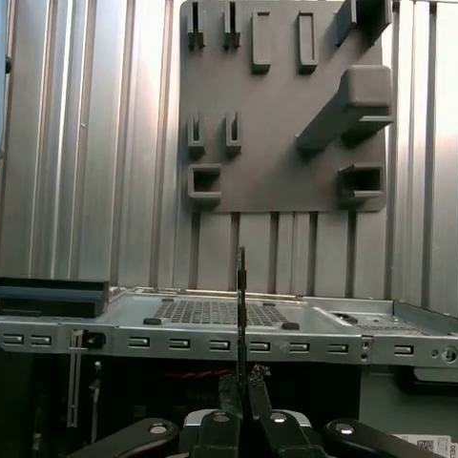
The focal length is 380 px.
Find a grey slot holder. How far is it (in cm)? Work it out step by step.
Position in the image: (369, 16)
Opposite edges: (336, 22), (390, 22)
Size in the image = 390 - 336 = 54 px
True size ≈ 5.1 cm
Depth = focal length * true size / size in the image = 380 * 5.1 / 54 = 35.9 cm
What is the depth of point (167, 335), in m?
0.207
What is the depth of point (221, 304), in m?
0.304
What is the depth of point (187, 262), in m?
0.380
